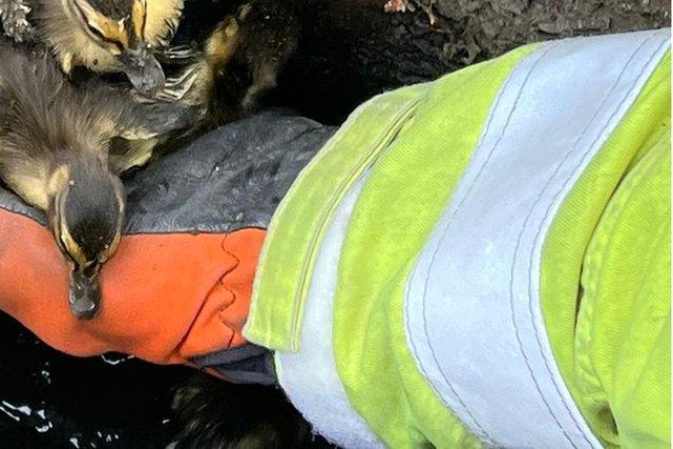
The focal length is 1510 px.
### How far is the duckling at pixel (64, 149) away from the orange glove at pixel (148, 264)? Tell me briefly.
7.5 cm or so.

